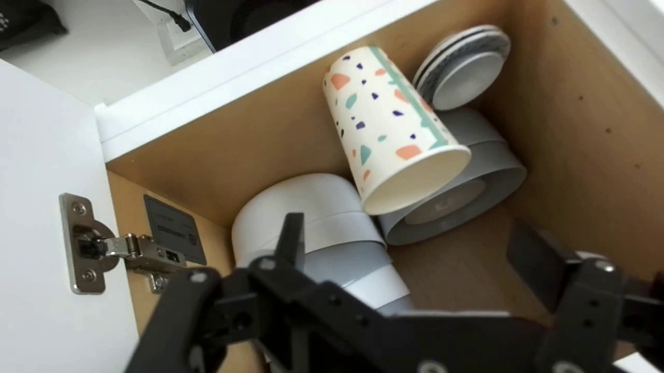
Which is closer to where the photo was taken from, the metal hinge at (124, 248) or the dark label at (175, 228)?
the metal hinge
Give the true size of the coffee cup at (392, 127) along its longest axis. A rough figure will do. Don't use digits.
thirteen centimetres
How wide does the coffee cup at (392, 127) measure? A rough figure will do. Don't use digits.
seven centimetres
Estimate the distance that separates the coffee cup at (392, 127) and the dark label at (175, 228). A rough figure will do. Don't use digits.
twenty-three centimetres
